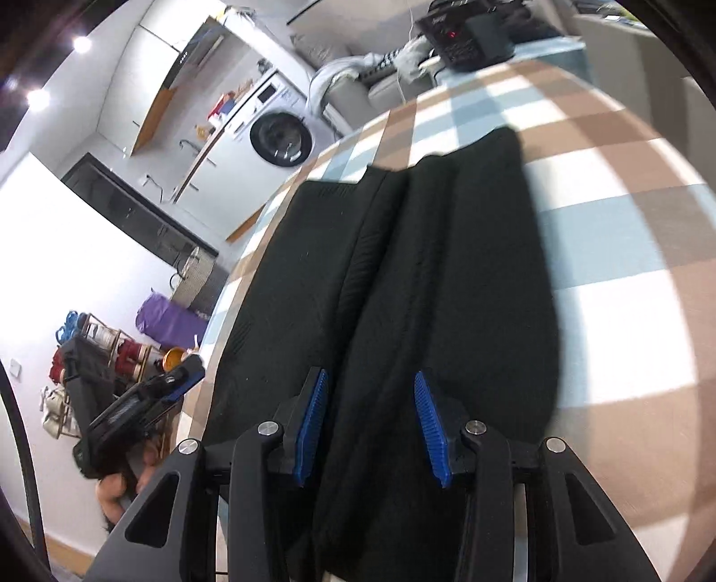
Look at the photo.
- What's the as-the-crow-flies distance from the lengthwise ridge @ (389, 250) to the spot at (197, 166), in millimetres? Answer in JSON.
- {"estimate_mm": 2590}
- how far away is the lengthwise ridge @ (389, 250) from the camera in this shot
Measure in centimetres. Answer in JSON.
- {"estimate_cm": 20}
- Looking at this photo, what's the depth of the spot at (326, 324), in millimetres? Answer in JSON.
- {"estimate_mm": 181}
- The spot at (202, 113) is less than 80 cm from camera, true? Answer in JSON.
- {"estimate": false}
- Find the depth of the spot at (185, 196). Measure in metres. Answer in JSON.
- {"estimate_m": 2.12}
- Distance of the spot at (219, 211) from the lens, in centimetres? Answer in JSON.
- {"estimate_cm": 231}
